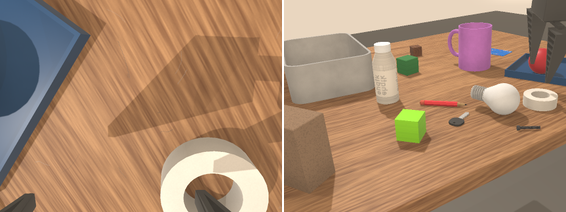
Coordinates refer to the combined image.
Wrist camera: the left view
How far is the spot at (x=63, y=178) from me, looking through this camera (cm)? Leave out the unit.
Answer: 15.8
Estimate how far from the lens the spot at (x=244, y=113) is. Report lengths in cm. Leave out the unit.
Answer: 13.3
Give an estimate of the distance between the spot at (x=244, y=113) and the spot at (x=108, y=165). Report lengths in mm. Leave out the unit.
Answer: 90
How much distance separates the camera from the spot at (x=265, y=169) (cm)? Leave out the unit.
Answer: 14.0
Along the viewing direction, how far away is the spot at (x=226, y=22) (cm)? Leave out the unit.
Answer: 12.2
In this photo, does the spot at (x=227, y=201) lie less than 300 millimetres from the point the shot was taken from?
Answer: yes
